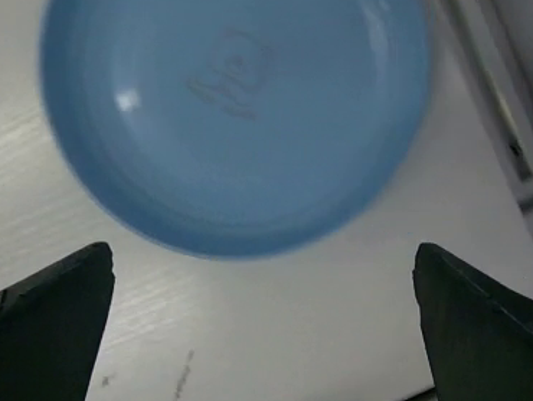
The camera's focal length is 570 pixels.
fingertips to the blue plate at pixel (235, 55) (inches): 7.2
